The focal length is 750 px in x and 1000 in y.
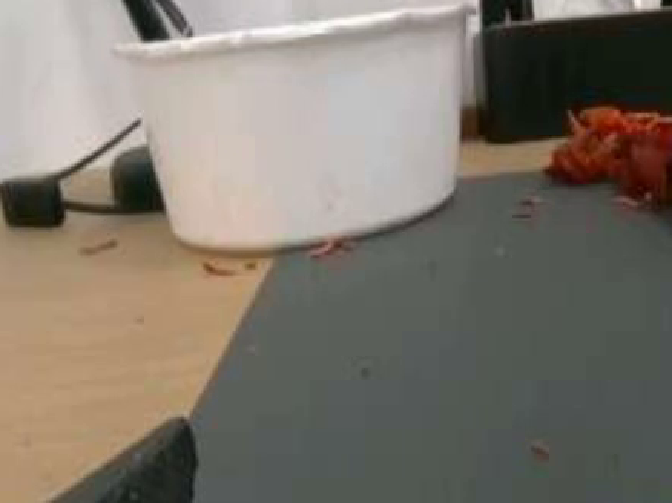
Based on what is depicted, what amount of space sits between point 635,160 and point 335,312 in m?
0.218

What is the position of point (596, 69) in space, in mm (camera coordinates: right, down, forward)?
(236, -123, 664)

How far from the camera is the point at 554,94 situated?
669 millimetres

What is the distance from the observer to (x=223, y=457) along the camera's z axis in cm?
23.9

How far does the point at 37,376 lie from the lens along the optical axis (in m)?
0.336

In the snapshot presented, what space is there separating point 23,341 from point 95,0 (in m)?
0.495

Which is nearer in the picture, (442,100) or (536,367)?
(536,367)

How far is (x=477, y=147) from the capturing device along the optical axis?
2.247 feet

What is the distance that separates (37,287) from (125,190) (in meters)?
0.149

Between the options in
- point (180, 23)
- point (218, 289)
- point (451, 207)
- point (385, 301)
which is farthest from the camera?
point (180, 23)

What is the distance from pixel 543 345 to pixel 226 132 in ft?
0.698

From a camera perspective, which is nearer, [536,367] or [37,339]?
[536,367]

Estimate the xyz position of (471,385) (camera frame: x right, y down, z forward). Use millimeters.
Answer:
(48, 35, 255)

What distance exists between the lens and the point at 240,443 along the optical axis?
24.6 cm

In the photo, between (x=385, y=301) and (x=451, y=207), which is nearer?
(x=385, y=301)

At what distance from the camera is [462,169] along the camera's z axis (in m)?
0.614

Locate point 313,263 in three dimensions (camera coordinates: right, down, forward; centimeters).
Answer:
(-1.1, 0.6, 41.8)

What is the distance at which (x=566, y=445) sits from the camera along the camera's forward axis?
210 millimetres

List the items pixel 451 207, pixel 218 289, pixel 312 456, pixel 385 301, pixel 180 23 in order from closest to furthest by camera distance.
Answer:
pixel 312 456
pixel 385 301
pixel 218 289
pixel 451 207
pixel 180 23

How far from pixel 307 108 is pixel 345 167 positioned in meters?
0.033

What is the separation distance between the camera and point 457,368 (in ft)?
0.884

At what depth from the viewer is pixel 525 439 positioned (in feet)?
0.715

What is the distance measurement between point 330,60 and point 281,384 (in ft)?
0.541
